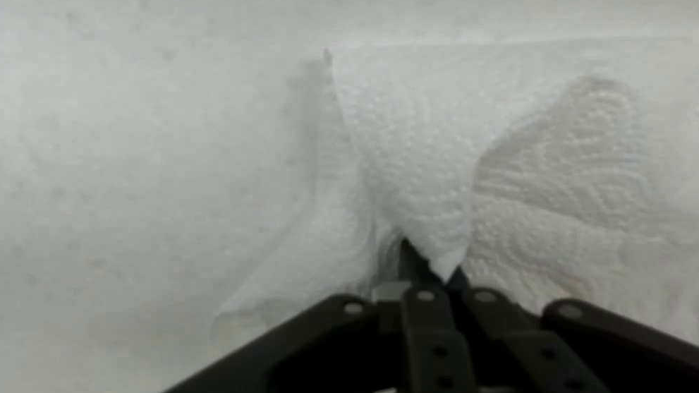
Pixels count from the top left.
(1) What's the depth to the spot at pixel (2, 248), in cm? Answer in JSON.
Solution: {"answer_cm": 16.5}
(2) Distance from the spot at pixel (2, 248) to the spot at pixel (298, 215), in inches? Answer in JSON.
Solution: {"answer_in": 3.8}
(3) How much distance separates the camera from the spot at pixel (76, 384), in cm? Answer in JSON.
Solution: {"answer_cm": 18.2}
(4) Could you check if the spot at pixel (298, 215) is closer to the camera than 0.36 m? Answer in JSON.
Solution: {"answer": true}
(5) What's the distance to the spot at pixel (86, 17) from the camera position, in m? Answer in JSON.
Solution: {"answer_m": 0.145}
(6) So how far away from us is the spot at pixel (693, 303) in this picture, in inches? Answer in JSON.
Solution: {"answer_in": 6.6}
